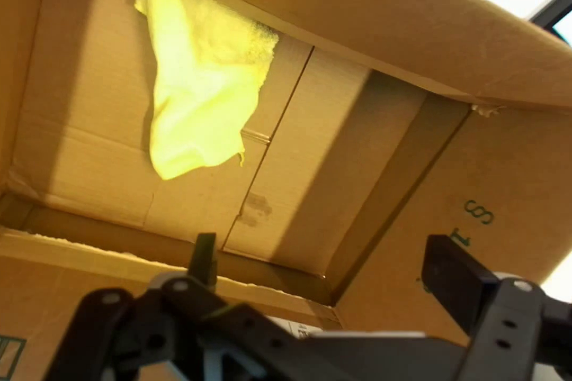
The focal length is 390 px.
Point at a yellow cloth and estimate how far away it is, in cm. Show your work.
Location: (202, 108)
Edges: (153, 90), (266, 78)
Apparent size = √((266 − 153)² + (90 − 78)²) = 114 px
Real size ≈ 12.0 cm
Distance from the camera = focal length × real size ÷ apparent size = 390 × 12.0 ÷ 114 = 41.1 cm
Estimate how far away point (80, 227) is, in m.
0.463
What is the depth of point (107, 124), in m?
0.435
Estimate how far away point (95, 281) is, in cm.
38.2
